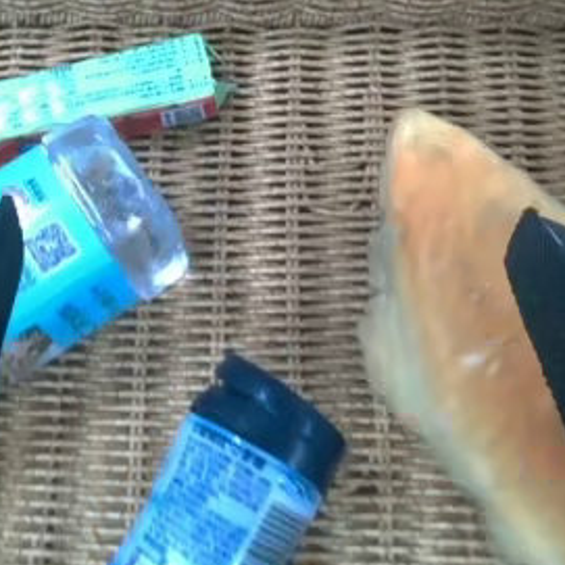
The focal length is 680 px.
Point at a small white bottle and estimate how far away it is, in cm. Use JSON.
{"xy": [105, 247], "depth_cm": 20.2}
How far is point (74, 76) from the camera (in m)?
0.258
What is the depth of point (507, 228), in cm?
19.2
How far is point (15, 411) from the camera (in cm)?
24.5
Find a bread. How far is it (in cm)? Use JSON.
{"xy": [453, 361], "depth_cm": 19.7}
